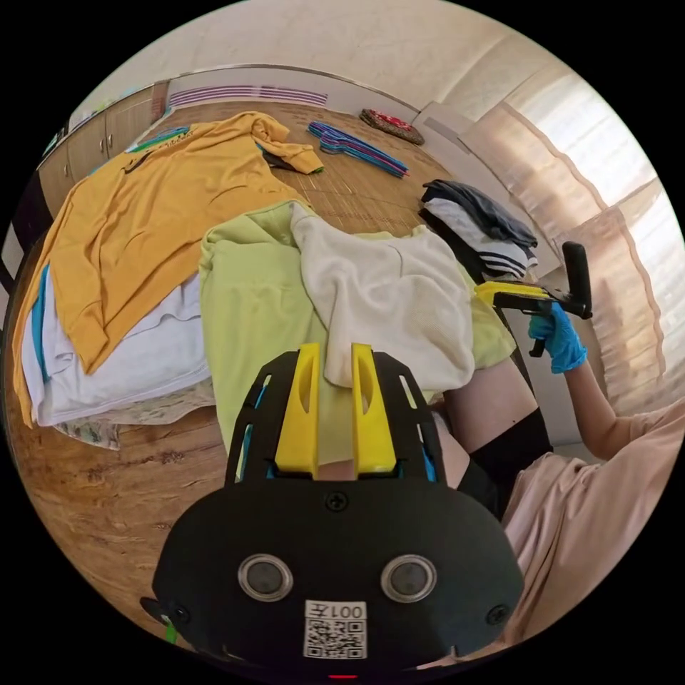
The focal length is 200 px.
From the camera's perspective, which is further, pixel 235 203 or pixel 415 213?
pixel 415 213

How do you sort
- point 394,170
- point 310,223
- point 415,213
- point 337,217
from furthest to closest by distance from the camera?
1. point 394,170
2. point 415,213
3. point 337,217
4. point 310,223

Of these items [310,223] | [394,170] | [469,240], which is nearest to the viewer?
[310,223]

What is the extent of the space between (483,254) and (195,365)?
61.0 cm

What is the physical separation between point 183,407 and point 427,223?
0.760 m

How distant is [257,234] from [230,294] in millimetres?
93

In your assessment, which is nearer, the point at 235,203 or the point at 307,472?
the point at 307,472

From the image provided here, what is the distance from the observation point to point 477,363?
0.279 meters

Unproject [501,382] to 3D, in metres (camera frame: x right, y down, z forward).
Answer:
(0.277, 0.061, 0.290)

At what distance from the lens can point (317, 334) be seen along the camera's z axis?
21.4cm

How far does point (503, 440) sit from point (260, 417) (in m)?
0.367

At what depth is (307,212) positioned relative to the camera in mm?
219

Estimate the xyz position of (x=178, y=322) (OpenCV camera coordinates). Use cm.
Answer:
(-18.9, -2.9, 18.1)

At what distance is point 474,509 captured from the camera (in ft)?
0.137

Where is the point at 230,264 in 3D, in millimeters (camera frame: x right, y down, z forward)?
(-124, -90, 185)

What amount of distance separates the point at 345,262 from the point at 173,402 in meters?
0.346

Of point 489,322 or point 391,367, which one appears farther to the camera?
point 489,322

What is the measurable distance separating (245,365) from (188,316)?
102 mm

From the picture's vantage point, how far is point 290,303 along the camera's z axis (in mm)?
209

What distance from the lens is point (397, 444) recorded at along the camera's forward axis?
0.223 feet

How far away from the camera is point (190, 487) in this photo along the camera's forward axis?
0.478 metres

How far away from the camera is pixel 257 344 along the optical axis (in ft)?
0.602

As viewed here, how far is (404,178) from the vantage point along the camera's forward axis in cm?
62.0
